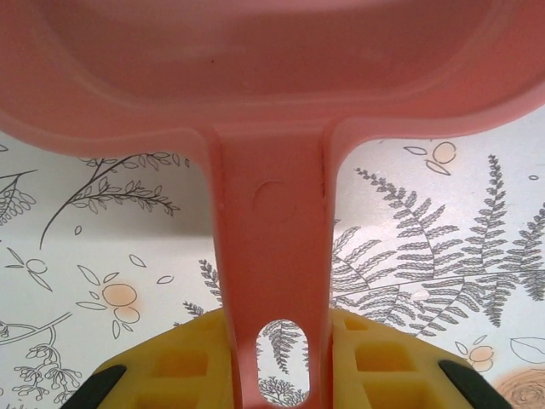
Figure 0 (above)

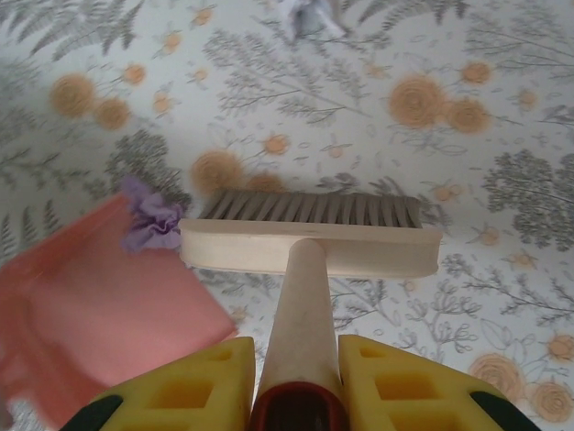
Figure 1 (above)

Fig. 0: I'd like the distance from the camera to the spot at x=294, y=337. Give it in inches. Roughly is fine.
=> Approximately 5 in
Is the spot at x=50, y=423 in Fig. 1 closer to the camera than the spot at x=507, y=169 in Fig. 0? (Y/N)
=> N
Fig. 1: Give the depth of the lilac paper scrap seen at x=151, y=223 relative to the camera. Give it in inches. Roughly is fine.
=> Approximately 11 in
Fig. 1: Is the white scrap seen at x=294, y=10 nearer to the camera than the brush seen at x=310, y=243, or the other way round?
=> The brush
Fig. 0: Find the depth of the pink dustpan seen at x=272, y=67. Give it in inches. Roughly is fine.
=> Approximately 4 in
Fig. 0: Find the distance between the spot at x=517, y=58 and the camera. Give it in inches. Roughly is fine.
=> Approximately 3 in
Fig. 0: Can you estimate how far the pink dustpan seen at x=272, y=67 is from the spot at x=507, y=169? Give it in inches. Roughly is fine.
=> Approximately 3 in
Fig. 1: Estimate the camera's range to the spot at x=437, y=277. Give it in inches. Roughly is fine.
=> Approximately 11 in
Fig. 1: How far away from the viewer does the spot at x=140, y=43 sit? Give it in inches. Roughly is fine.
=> Approximately 12 in
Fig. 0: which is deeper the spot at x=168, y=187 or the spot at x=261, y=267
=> The spot at x=168, y=187
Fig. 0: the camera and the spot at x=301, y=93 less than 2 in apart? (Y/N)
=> N
